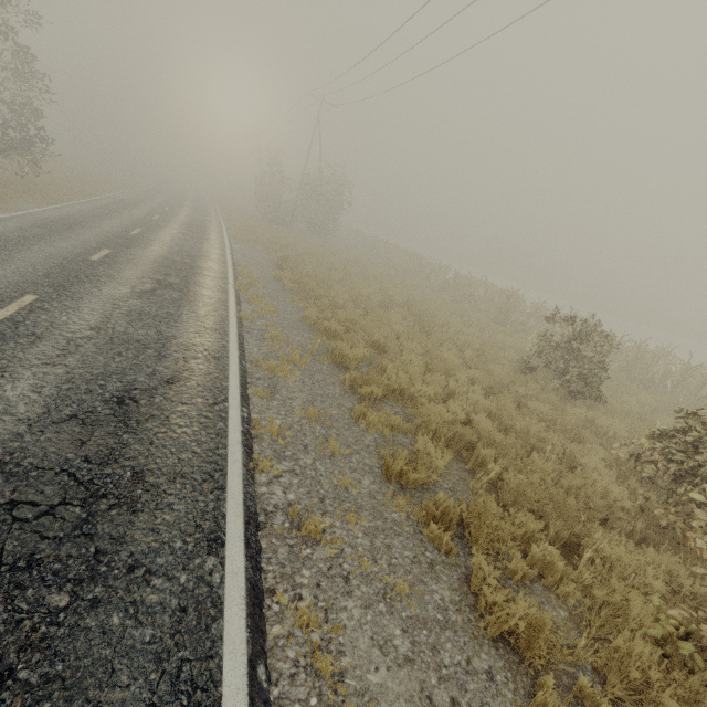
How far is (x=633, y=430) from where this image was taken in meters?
8.45

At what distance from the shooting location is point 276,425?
5.13 meters

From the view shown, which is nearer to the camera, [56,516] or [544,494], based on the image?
[56,516]

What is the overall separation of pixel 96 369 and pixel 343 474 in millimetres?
3860

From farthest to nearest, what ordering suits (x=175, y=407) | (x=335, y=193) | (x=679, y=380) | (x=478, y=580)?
(x=335, y=193) > (x=679, y=380) > (x=175, y=407) > (x=478, y=580)

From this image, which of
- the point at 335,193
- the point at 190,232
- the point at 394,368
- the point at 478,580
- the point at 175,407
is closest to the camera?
the point at 478,580

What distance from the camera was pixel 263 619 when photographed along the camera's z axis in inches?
114

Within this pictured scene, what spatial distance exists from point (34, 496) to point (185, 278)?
8.34 meters

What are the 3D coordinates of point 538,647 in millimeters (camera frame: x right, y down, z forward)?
(1651, 2627, 3154)

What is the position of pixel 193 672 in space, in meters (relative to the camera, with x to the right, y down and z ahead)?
(-1.08, 2.15, 2.39)

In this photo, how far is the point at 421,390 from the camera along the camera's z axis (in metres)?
7.81

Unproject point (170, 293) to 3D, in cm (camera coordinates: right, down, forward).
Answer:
(-463, -152, 895)

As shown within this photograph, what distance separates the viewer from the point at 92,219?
48.3 feet

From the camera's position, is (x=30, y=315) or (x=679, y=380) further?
(x=679, y=380)

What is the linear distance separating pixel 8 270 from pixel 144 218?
40.2ft

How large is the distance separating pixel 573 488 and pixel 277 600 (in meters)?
4.71

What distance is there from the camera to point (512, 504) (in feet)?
17.1

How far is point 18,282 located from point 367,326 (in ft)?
26.5

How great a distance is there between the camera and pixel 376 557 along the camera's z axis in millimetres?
3770

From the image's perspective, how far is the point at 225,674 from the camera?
243cm

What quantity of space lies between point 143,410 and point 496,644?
4.71 metres

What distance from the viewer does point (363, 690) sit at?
268 centimetres

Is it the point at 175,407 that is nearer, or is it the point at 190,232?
the point at 175,407
